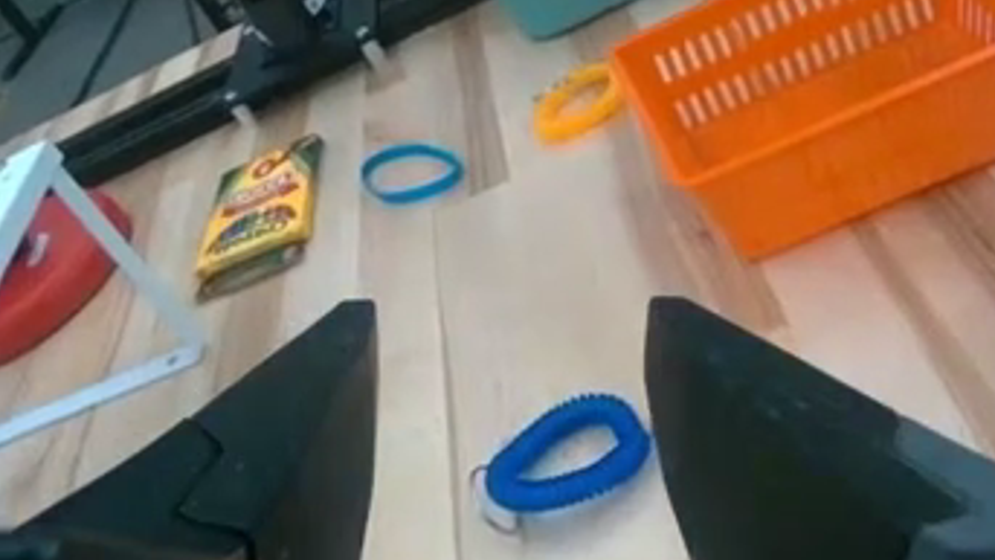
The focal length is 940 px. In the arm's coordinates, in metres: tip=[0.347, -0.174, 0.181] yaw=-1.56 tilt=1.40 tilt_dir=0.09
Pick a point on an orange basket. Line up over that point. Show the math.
Orange basket: at (857, 76)
Where the gripper would land: below the image
Gap right in the image ≈ 0.112 m
Gap up in the image ≈ 0.290 m
Image right, in the arm's axes = (cos(yaw), sin(yaw)) = (cos(-1.56), sin(-1.56)) = (0.011, -1.000)
Image up, in the arm's axes = (-sin(yaw), cos(yaw)) = (1.000, 0.011)
Move = gap right × image right + gap up × image up = 0.112 × (0.011, -1.000) + 0.290 × (1.000, 0.011) = (0.291, -0.109) m
New position = tip + move = (0.347, -0.174) + (0.291, -0.109) = (0.638, -0.283) m
Distance to move = √(0.291² + (-0.109)²) = 0.311 m
Lined up to begin with (within 0.02 m)? 0.311 ≥ 0.02, so no
